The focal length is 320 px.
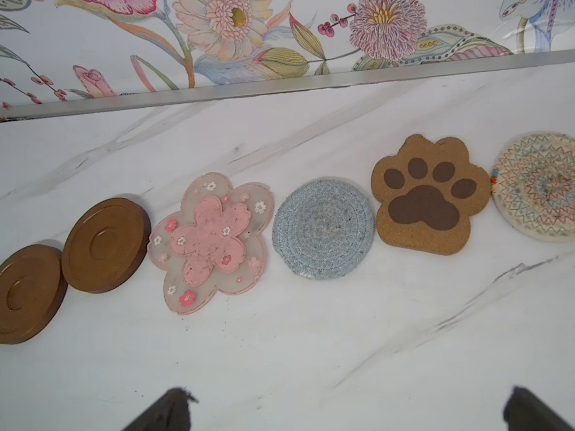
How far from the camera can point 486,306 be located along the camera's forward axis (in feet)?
0.833

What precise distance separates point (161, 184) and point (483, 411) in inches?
16.41

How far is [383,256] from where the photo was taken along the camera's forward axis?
304mm

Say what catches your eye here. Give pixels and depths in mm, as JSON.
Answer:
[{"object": "pink flower", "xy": [210, 243], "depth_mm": 382}]

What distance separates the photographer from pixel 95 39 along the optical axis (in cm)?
49.2

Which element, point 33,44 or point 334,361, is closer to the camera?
point 334,361

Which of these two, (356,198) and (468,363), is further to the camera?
(356,198)

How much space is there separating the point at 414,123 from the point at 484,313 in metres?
0.201

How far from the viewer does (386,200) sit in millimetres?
319

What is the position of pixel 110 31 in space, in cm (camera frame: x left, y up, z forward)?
(22.2, 22.4, 47.3)

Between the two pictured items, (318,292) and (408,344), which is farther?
(318,292)

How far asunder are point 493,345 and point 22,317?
504 millimetres

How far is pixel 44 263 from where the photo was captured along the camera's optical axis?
0.445 meters

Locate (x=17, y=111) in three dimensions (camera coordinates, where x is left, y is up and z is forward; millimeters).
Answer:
(450, 164, 648)

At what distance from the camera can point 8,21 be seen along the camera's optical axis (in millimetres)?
495

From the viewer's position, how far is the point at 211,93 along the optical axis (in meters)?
0.498

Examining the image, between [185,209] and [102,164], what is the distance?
162mm

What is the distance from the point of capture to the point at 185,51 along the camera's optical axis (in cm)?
47.4
